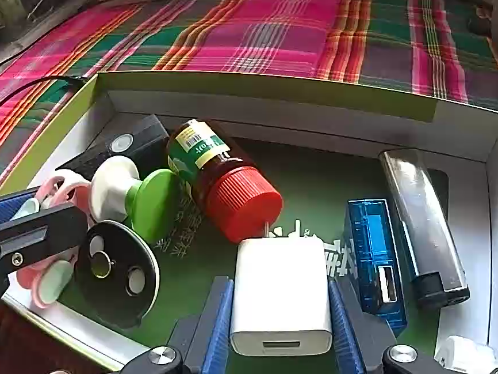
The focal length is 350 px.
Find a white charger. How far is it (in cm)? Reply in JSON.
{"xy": [282, 296], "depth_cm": 11.0}
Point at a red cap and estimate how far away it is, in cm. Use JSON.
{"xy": [242, 203], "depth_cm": 13.1}
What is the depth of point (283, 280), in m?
0.114
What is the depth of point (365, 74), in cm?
22.5
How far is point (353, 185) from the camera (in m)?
0.166
